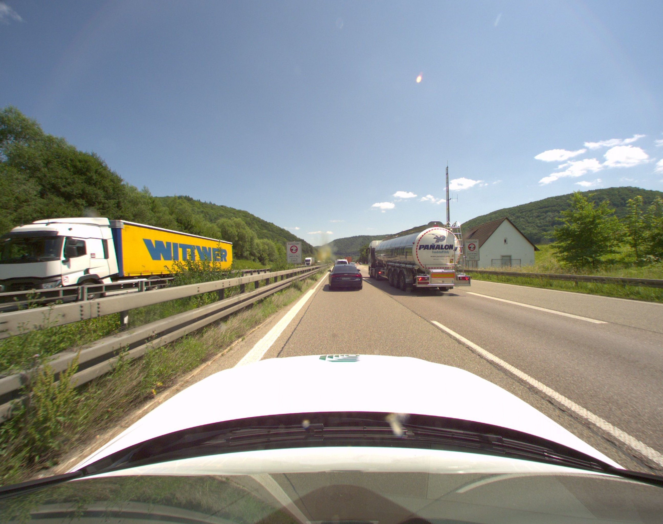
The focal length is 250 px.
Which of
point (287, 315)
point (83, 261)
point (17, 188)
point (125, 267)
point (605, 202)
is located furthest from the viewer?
point (17, 188)

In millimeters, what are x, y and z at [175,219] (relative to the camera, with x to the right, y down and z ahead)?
(-27921, -6971, 43141)

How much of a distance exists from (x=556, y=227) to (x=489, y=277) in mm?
5569

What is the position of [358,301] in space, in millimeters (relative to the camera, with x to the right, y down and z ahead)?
(883, 1565, 9655)

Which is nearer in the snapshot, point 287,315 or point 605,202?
point 287,315

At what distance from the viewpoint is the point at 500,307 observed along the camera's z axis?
813 centimetres

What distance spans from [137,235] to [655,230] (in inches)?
1160

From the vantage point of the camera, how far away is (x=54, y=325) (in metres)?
2.20

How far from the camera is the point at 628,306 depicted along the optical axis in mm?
7859

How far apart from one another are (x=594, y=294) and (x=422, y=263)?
24.3ft

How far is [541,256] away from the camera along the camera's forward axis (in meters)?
36.4

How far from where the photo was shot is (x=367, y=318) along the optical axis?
669cm

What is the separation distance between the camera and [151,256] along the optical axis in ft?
48.2

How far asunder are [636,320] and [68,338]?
10.7m

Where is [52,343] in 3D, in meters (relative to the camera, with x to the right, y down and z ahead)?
(-2.88, 0.83, 2.51)

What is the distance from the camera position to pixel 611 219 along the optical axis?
53.9 ft

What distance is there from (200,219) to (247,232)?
12.8m

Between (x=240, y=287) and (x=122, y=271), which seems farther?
(x=122, y=271)

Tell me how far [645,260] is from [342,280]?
56.7ft

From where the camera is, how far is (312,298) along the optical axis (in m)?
10.7

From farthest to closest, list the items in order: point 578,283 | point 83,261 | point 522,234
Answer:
1. point 522,234
2. point 578,283
3. point 83,261

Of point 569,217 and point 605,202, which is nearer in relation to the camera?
point 605,202

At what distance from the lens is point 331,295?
11.3 meters
